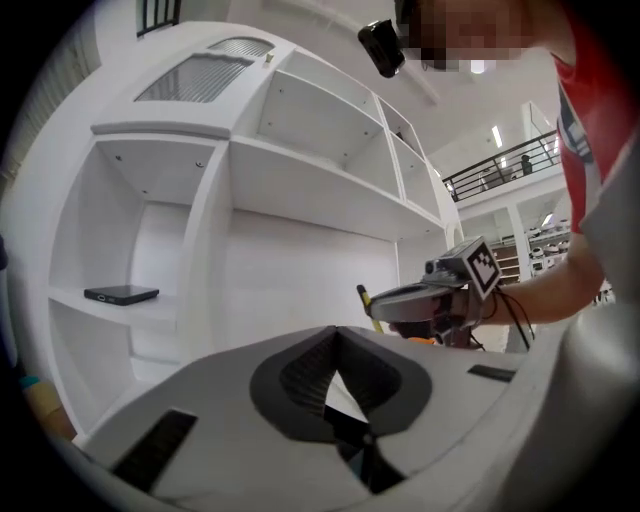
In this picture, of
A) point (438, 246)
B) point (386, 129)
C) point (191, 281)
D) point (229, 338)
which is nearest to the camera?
point (191, 281)

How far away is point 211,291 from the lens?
0.226 metres

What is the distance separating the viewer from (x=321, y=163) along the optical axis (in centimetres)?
24.1

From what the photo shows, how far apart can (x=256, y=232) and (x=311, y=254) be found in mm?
175

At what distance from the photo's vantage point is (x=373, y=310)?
16.5 centimetres

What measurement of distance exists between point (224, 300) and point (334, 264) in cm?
34.2

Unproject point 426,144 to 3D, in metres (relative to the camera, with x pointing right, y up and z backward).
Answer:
(3.553, 3.841, -3.946)

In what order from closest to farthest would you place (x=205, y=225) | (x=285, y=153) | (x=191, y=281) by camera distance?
(x=191, y=281) → (x=205, y=225) → (x=285, y=153)

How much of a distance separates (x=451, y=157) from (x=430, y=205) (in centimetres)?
661.4

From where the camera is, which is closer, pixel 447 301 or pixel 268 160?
pixel 447 301

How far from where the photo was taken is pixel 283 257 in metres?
0.421

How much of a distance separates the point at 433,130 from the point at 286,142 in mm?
5901

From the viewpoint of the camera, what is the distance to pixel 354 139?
1.511 ft

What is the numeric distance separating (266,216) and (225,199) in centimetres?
16.1

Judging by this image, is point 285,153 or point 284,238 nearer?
point 285,153

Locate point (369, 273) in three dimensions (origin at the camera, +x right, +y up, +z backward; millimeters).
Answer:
(177, -73, -573)

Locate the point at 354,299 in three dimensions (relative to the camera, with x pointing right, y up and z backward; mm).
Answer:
(108, -159, -518)

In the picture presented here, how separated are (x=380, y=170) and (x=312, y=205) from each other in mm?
249

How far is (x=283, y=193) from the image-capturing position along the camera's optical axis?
31.4 cm

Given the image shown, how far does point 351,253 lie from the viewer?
1.785 feet

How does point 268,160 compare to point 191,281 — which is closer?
point 191,281

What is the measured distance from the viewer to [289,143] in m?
0.481

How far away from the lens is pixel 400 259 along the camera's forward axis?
2.141 feet
